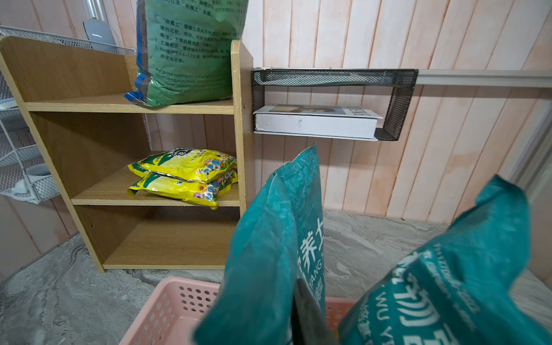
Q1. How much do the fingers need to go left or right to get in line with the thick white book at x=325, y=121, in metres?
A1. Right 0.108 metres.

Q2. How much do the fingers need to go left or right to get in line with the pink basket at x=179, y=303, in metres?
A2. Left 0.152 metres.

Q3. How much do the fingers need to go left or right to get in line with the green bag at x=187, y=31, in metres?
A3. Left 0.099 metres.

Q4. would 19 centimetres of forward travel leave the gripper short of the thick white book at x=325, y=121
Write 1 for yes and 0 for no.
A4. 1

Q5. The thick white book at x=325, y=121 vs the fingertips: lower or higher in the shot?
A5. Higher.

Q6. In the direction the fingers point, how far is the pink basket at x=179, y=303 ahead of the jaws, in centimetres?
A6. ~13.5 centimetres.

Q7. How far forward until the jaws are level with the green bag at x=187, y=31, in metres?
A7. ~0.212 metres.

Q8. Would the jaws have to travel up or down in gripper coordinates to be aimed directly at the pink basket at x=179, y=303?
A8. Down.

